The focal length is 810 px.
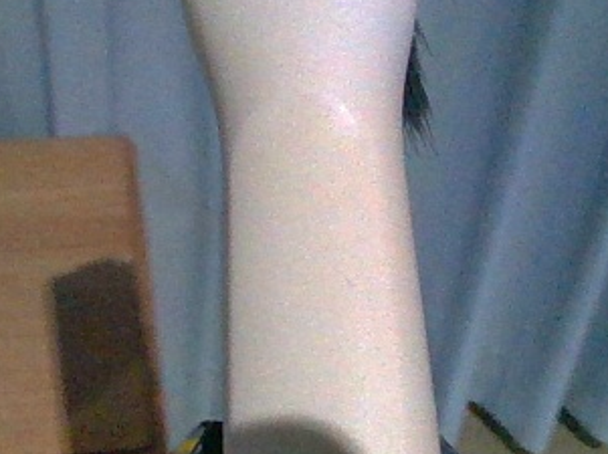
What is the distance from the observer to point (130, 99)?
31.35 inches

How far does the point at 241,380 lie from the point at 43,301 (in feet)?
1.70

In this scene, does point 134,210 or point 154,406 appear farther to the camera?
point 134,210

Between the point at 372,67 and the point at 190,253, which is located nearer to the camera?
the point at 372,67

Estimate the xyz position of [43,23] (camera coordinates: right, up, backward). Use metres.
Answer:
(-0.242, 0.188, -0.740)

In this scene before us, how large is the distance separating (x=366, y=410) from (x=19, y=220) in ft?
2.05

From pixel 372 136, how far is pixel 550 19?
787mm

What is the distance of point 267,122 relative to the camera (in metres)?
0.10

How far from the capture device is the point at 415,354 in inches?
3.38

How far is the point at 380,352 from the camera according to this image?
83mm

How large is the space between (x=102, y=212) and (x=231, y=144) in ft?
1.97

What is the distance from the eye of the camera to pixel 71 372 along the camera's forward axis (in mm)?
511

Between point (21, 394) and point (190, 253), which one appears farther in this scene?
point (190, 253)

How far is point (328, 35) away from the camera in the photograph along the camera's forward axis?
0.320 ft

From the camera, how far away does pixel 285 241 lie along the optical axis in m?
0.09

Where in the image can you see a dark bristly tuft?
(421, 95)

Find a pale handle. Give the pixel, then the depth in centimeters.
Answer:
[312, 184], 9.1 centimeters

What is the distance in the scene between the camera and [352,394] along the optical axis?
0.08 m

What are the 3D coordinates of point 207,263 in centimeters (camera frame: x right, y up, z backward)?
(-8.2, -3.1, -67.3)
